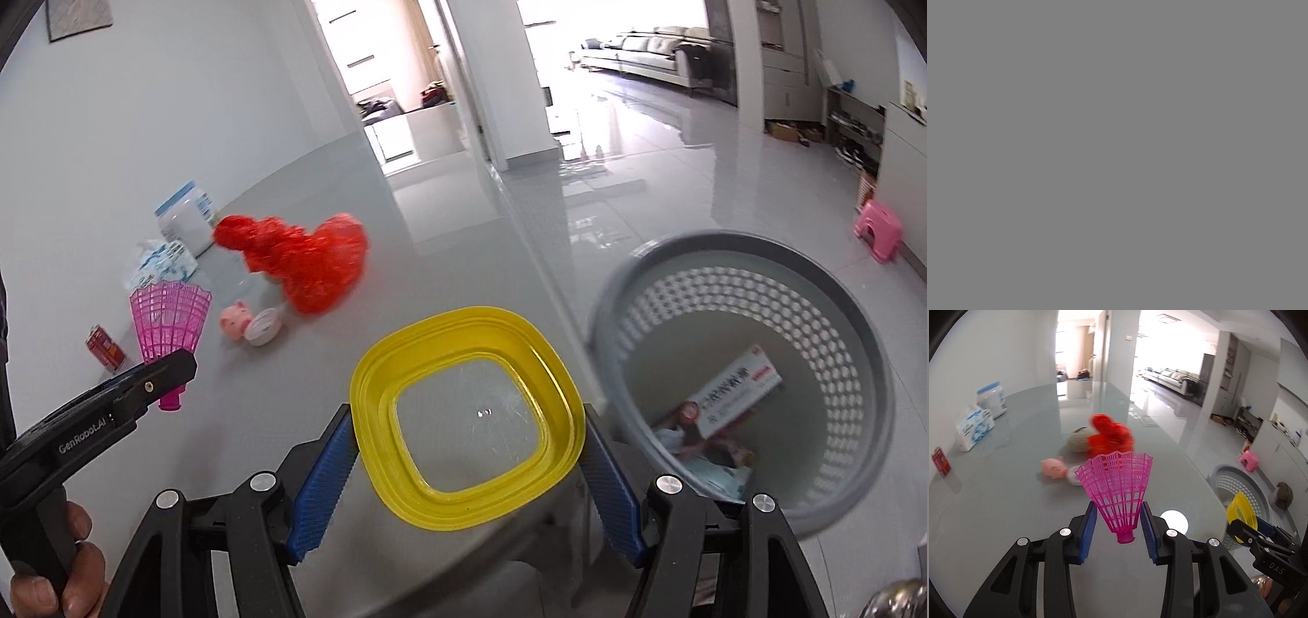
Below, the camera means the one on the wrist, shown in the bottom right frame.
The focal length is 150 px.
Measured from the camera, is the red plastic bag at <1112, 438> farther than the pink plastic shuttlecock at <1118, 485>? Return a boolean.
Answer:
true
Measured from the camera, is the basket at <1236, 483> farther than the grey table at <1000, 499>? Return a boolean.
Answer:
true
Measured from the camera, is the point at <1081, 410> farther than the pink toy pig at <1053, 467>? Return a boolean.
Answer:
true
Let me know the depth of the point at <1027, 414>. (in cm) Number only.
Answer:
45.9
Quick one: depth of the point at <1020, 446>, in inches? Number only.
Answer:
12.3
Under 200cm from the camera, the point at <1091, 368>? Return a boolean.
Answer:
false
